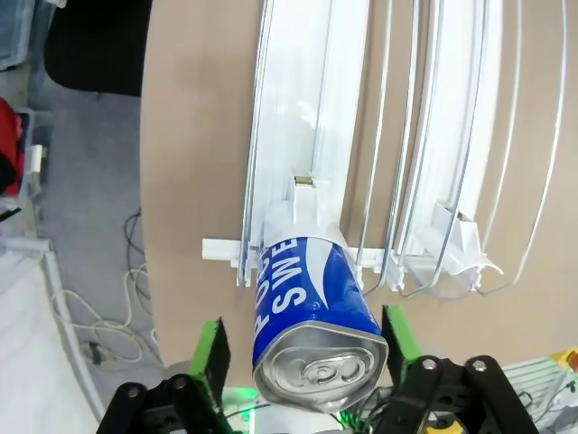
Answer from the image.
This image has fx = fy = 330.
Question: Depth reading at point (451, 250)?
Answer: 0.212 m.

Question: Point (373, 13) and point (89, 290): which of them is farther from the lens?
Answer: Point (89, 290).

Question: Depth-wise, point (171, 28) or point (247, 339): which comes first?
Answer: Point (171, 28).

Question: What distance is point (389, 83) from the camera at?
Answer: 0.209 m.

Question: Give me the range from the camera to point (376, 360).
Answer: 0.118 m.

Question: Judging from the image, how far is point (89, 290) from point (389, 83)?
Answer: 1.487 m.

